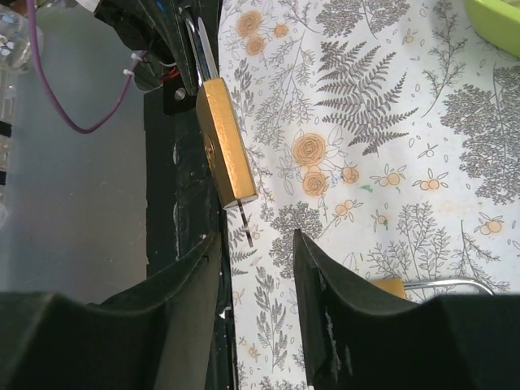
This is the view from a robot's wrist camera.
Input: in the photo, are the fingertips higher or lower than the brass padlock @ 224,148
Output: lower
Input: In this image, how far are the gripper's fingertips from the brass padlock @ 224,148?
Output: 0.047 m
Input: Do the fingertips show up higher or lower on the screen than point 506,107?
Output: lower
